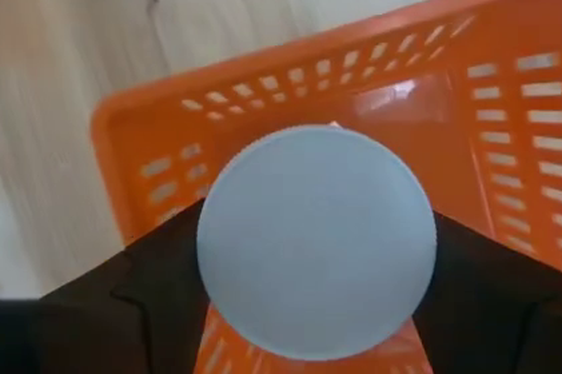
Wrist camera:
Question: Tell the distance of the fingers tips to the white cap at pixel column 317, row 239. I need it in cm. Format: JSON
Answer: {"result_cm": 2.9}

